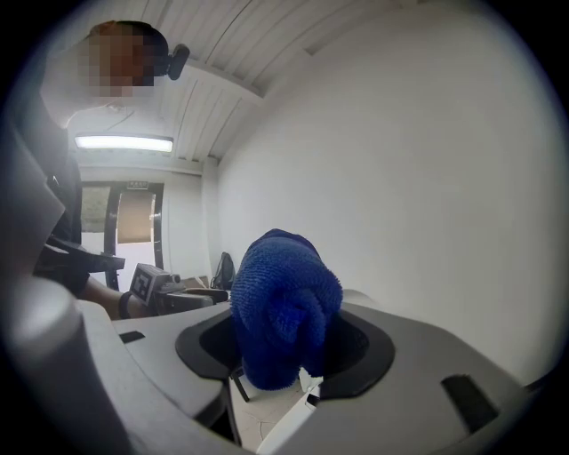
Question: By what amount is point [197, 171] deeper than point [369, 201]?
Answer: approx. 1.46 m

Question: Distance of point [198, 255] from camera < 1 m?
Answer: no

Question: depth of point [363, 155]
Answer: approx. 0.47 m

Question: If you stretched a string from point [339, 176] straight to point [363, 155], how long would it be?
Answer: approx. 0.14 m

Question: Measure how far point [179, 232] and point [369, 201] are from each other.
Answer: approx. 2.19 m

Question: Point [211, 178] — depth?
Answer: approx. 1.87 m

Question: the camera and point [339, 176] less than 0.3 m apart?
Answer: no

